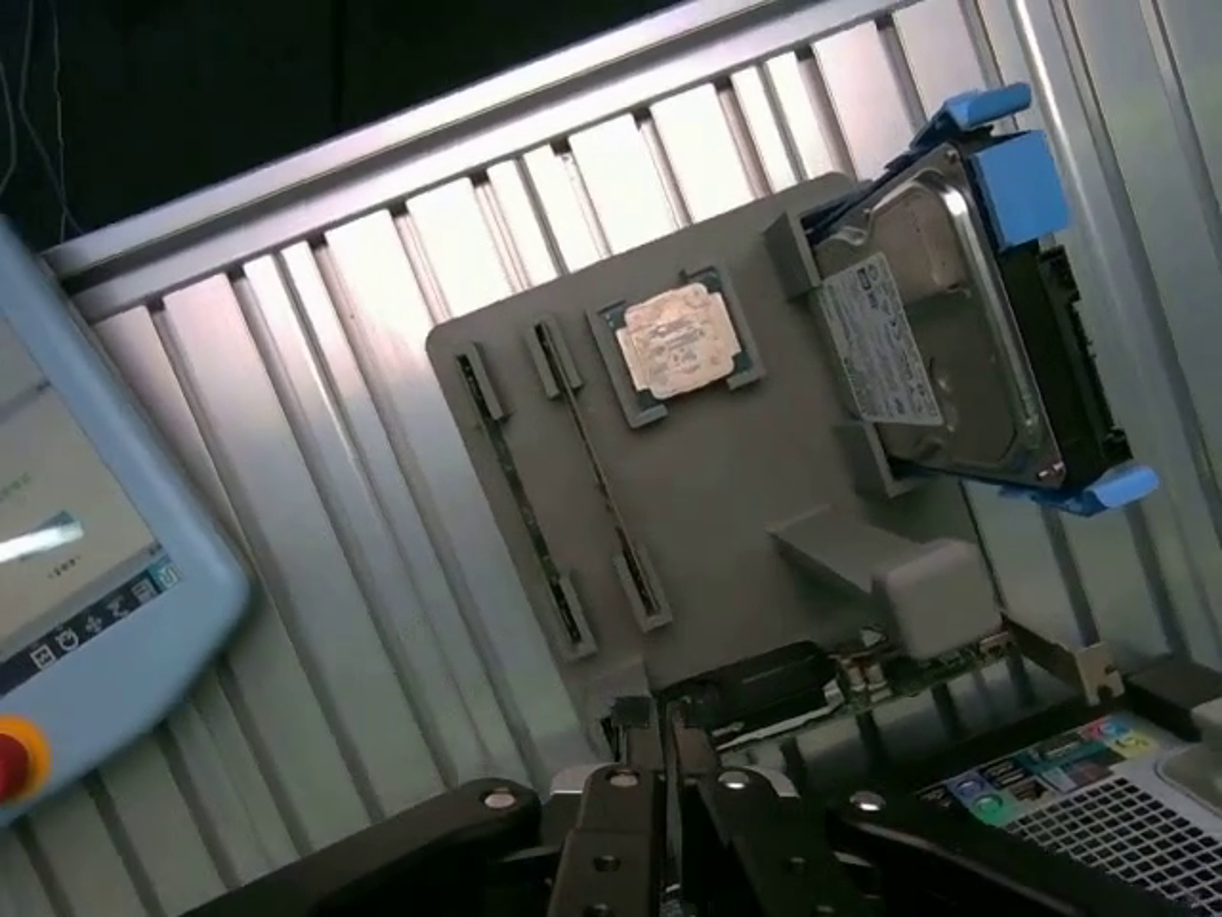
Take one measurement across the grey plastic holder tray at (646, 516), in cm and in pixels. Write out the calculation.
Real span ≈ 16.5 cm
Edge pixels: (509, 546), (854, 424)
Apparent span = √((854 - 509)² + (546 - 424)²) = 366 px
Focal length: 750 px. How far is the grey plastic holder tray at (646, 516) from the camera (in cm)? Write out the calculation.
Depth = focal length × real span / apparent span = 750 × 16.5 / 366 = 33.8 cm
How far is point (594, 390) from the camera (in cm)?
34.1
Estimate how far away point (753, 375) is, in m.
0.33
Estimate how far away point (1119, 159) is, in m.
0.35
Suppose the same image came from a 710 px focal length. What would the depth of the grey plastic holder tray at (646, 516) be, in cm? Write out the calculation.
Depth = focal length × real span / apparent span = 710 × 16.5 / 366 = 32.0 cm
